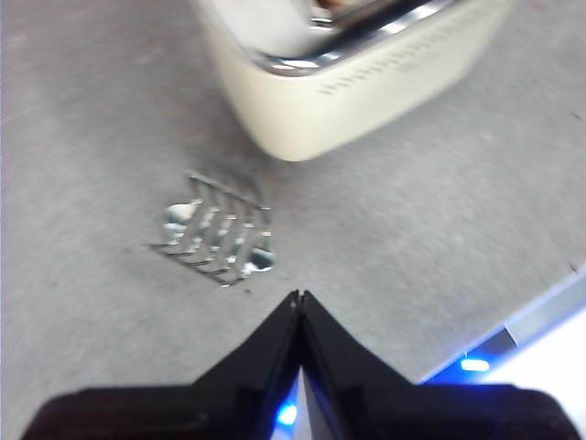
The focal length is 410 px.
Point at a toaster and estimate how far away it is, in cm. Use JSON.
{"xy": [366, 82], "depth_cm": 30.3}
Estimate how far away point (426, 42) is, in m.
0.290
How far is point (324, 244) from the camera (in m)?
0.411
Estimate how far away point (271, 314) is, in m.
0.112
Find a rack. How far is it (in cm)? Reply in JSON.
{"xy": [217, 240], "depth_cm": 41.0}
